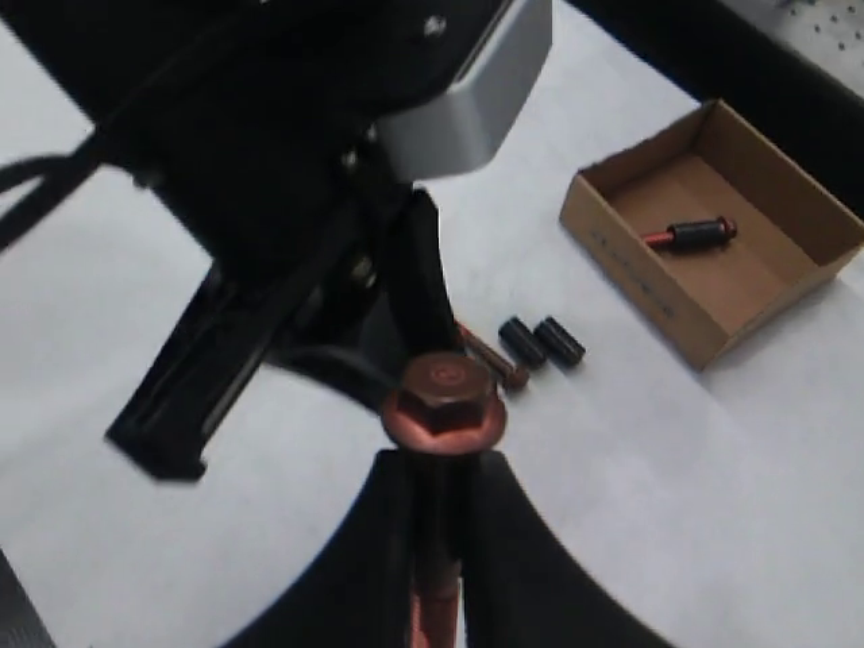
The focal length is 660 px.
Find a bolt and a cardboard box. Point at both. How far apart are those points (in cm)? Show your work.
Bolt: at (442, 404), depth ≈ 9.6 cm
Cardboard box: at (631, 270), depth ≈ 45.6 cm
Gap in the image plane ≈ 13.5 cm
Depth gap = 45.6 - 9.6 = 36.0 cm
Total distance = √(gap in the image plane² + depth gap²) = √(13.5² + 36.0²) = 38.4 cm
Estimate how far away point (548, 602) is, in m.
0.071
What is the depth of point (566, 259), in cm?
48.8
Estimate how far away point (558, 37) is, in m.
0.617
